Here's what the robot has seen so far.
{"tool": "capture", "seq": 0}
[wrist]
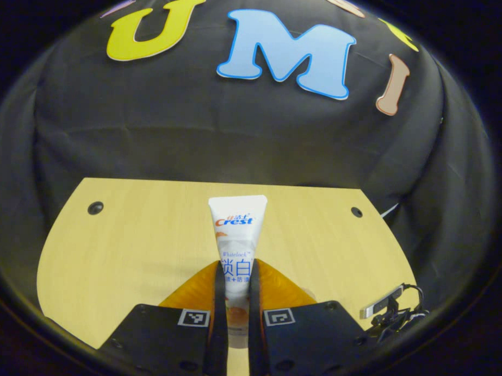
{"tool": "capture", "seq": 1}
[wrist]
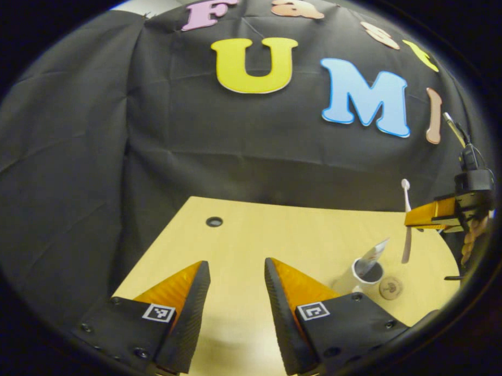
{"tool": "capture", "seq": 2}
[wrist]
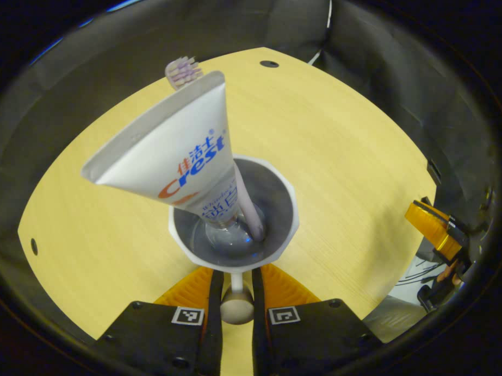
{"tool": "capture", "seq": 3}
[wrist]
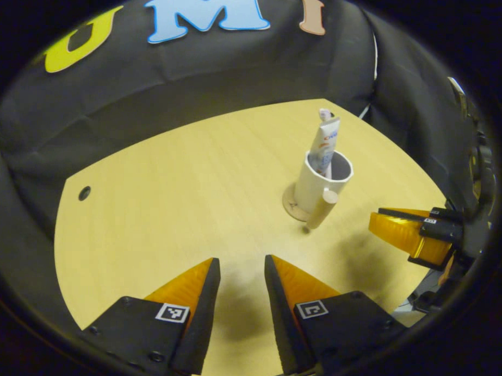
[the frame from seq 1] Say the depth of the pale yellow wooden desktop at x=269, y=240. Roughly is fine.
501 millimeters.
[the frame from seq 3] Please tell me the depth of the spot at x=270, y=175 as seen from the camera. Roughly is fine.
444 millimeters.
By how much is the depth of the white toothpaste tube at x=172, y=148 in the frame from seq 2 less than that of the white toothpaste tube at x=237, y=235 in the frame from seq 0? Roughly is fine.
69 millimeters.
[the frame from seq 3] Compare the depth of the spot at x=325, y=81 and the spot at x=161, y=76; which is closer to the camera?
The spot at x=161, y=76.
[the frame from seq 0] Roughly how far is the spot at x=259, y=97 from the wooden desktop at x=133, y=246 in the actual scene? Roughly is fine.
570 millimeters.
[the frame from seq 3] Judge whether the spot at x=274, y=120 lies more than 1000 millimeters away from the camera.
No.
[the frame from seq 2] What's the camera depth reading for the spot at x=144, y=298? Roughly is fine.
175 millimeters.
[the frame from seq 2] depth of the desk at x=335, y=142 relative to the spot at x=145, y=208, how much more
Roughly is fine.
70 millimeters.
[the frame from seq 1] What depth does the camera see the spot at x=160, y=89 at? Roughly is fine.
604 millimeters.
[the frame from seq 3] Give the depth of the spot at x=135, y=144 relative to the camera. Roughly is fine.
565 millimeters.
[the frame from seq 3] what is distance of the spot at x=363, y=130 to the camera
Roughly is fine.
595 millimeters.
